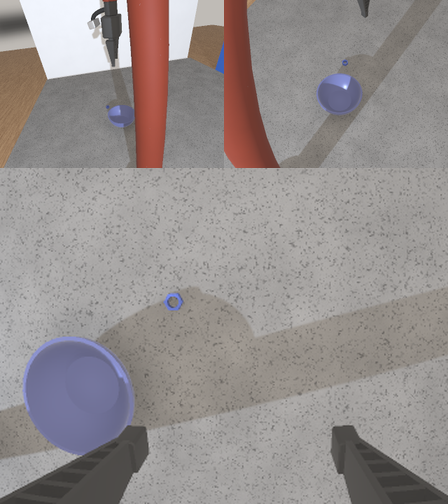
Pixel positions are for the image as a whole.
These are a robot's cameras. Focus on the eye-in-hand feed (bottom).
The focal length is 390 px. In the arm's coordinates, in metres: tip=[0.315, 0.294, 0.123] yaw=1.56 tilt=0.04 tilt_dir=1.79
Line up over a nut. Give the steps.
Nut: pixel (167, 303)
Going straight down, the gripper lands at: (244, 344)
Gap right in the image ~ -0.058 m
Gap up in the image ~ 0.035 m
Image right, in the arm's axes = (cos(yaw), sin(yaw)) = (cos(1.56), sin(1.56)) = (0.011, 1.000)
Image up, in the arm's axes = (-sin(yaw), cos(yaw)) = (-1.000, 0.011)
Move = gap right * image right + gap up * image up = -0.058 * (0.011, 1.000) + 0.035 * (-1.000, 0.011) = (-0.036, -0.058) m
Target = tip + move = (0.315, 0.294) + (-0.036, -0.058) = (0.279, 0.236) m
Length of the move = sqrt((-0.036)**2 + (-0.058)**2) = 0.068 m
Lined up to begin with (within 0.02 m)? 0.068 >= 0.02, so no
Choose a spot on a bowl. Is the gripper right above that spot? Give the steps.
Bowl: pixel (77, 393)
Going straight down, the gripper lands at: (244, 344)
Gap right in the image ~ -0.144 m
Gap up in the image ~ -0.038 m
Image right, in the arm's axes = (cos(yaw), sin(yaw)) = (cos(1.56), sin(1.56)) = (0.011, 1.000)
Image up, in the arm's axes = (-sin(yaw), cos(yaw)) = (-1.000, 0.011)
Move = gap right * image right + gap up * image up = -0.144 * (0.011, 1.000) + (-0.038) * (-1.000, 0.011) = (0.036, -0.144) m
Target = tip + move = (0.315, 0.294) + (0.036, -0.144) = (0.351, 0.150) m
Length of the move = sqrt(0.036**2 + (-0.144)**2) = 0.148 m
Lined up (within 0.02 m)? 0.148 >= 0.02, so no
